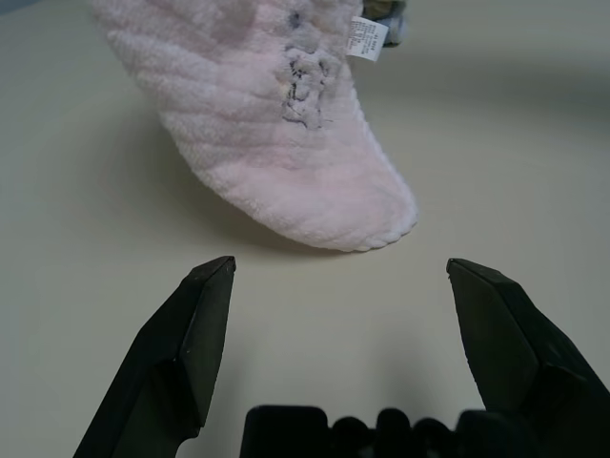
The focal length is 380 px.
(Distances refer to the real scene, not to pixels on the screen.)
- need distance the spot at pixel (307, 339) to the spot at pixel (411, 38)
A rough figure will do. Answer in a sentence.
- Taking depth into account, the spot at pixel (307, 339) and the spot at pixel (411, 38) are 41 centimetres apart.
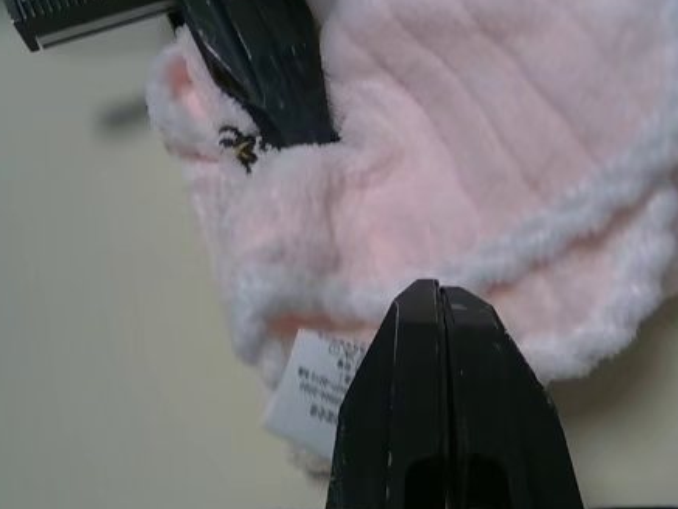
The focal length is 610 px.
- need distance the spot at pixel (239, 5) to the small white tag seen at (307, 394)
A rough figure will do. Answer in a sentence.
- Taking depth into account, the spot at pixel (239, 5) and the small white tag seen at (307, 394) are 12 centimetres apart.
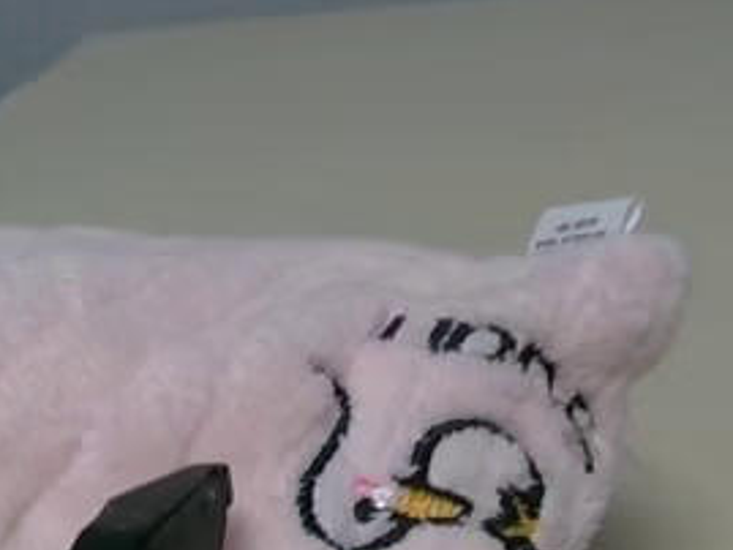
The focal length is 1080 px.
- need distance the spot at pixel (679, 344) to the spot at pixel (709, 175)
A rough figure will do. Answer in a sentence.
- Taking depth into account, the spot at pixel (679, 344) and the spot at pixel (709, 175) are 15 centimetres apart.
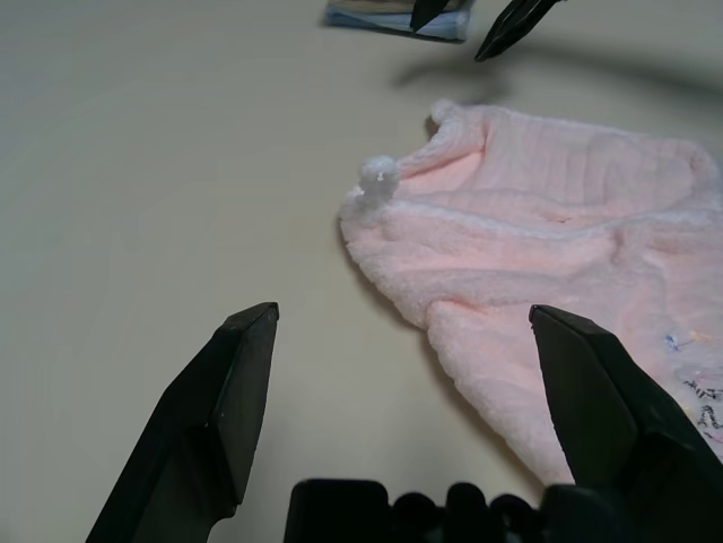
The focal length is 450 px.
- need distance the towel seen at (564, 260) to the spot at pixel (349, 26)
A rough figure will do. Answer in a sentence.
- Taking depth into account, the towel seen at (564, 260) and the spot at pixel (349, 26) are 40 centimetres apart.
